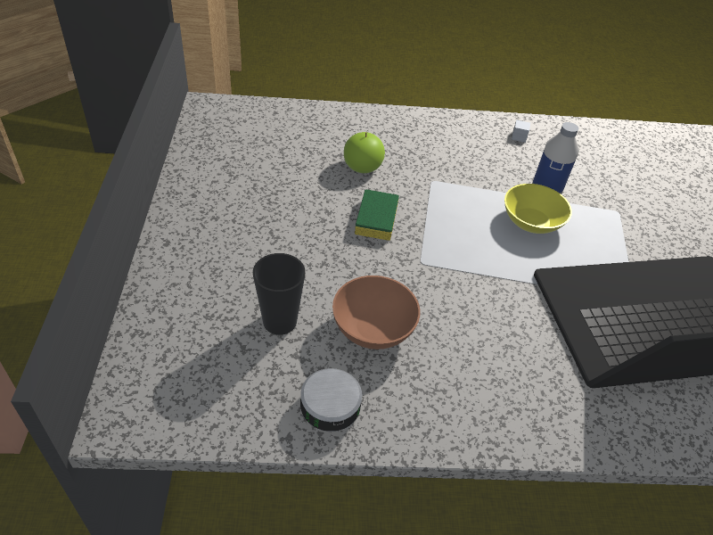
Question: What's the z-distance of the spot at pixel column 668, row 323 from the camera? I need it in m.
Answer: 1.034

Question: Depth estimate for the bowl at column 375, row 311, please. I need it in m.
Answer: 1.015

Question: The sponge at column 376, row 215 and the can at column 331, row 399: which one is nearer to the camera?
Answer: can

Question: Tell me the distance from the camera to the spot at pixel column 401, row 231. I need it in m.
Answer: 1.156

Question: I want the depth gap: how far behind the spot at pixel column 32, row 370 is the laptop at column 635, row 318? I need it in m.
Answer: 0.312

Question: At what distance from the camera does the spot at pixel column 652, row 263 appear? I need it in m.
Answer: 1.130

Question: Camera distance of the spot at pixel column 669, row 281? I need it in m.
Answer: 1.102

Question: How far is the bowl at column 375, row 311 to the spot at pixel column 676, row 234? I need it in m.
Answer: 0.629

